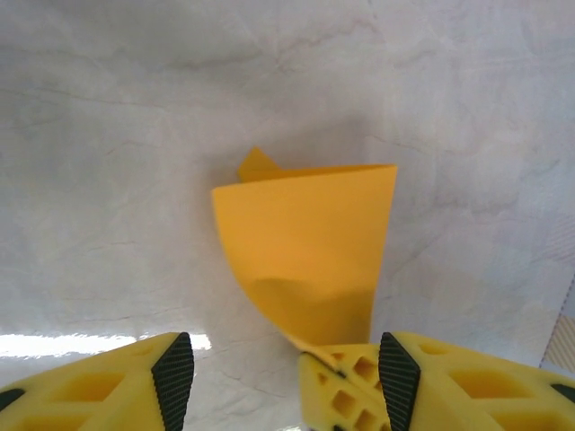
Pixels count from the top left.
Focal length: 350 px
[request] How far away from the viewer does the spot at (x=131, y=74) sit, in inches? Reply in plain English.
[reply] Roughly 5.2 in from the viewpoint.
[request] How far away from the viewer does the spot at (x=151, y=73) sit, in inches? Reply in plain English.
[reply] Roughly 5.3 in from the viewpoint.
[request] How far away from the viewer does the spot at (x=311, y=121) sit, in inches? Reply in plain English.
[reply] Roughly 7.3 in from the viewpoint.
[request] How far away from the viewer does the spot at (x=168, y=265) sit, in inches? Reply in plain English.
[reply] Roughly 6.3 in from the viewpoint.
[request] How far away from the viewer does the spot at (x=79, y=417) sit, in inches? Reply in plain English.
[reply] Roughly 2.2 in from the viewpoint.
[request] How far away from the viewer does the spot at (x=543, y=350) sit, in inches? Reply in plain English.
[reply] Roughly 22.0 in from the viewpoint.
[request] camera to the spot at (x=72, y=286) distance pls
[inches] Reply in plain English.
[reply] Around 5.5 in.
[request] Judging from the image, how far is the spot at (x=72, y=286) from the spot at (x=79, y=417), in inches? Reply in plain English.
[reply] Looks like 3.8 in.
